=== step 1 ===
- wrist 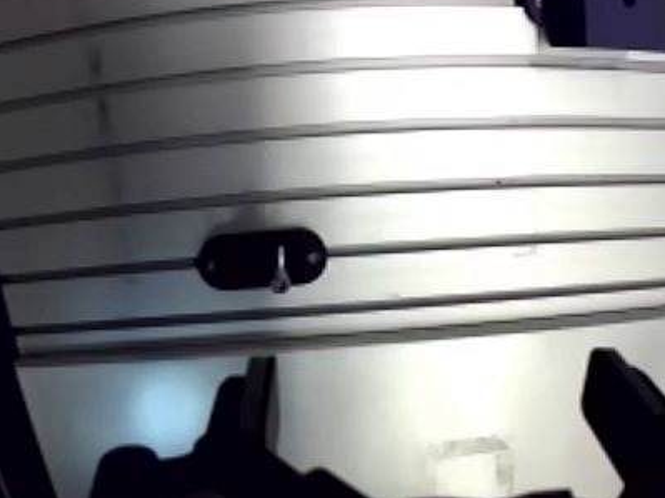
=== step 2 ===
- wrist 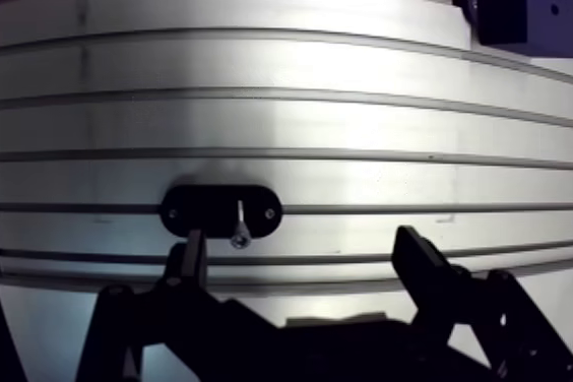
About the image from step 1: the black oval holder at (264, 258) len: 106 millimeters
